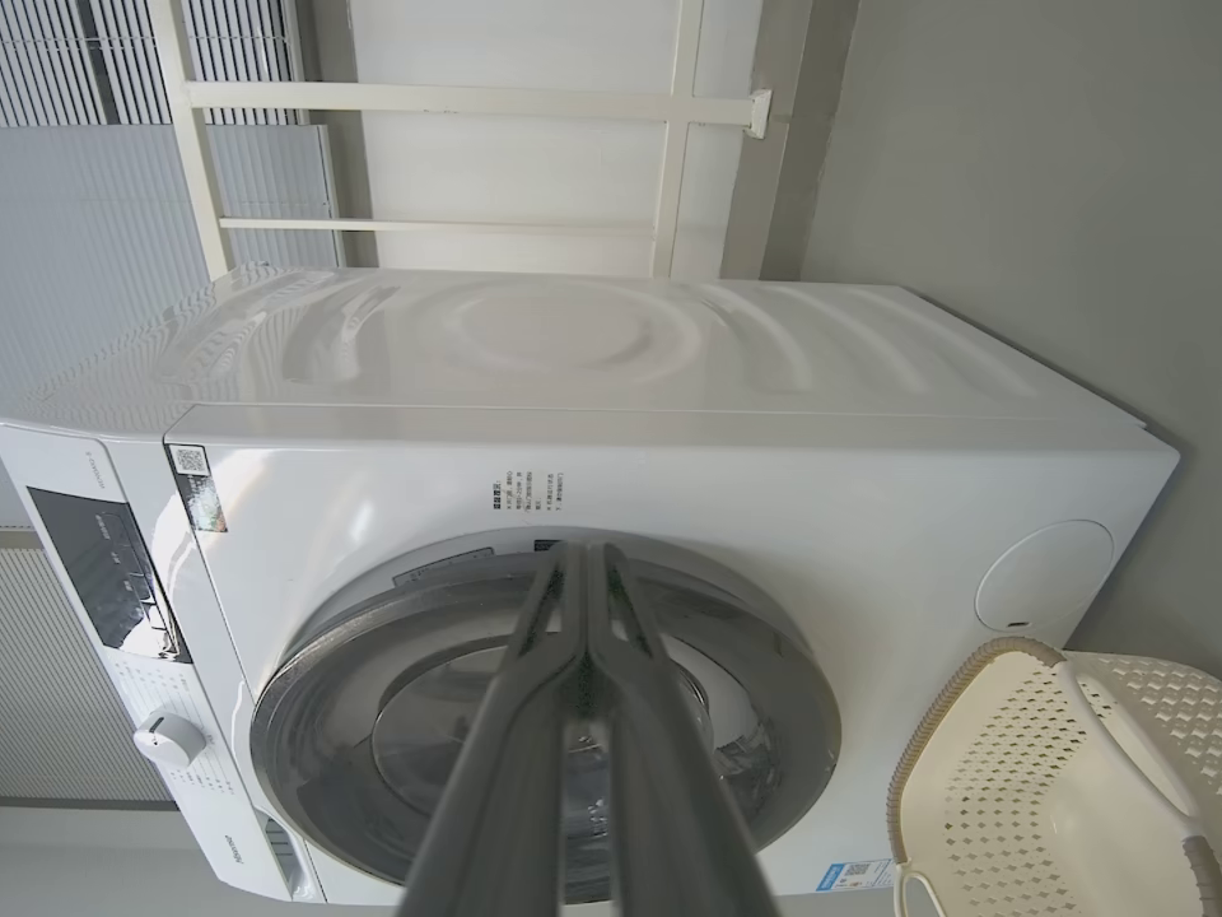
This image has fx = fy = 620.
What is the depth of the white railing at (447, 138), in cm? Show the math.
True size ≈ 79.3 cm
Endpoints: (177, 138), (686, 138)
Size in pixels = 686 - 177 = 509 px
Depth = focal length · true size / size in pixels = 620 · 79.3 / 509 = 96.6 cm
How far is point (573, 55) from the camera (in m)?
0.99
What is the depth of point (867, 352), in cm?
52.4
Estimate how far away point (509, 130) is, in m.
1.03
